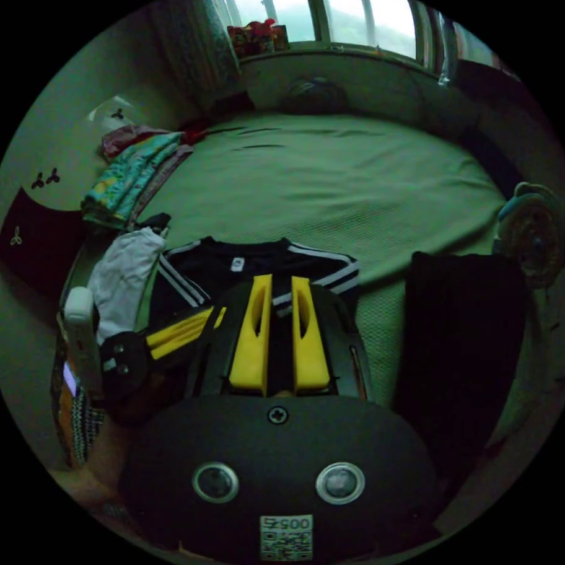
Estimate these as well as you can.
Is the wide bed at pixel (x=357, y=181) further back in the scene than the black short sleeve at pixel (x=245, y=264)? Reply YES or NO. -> YES.
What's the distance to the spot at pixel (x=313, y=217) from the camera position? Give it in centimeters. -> 39.8 cm.
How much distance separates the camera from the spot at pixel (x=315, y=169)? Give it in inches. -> 19.1 in.
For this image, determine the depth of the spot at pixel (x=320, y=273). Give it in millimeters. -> 325 mm.
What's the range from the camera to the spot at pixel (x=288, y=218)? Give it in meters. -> 0.407 m.
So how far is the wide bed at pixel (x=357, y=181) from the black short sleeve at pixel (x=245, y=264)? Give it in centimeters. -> 40.6 cm.
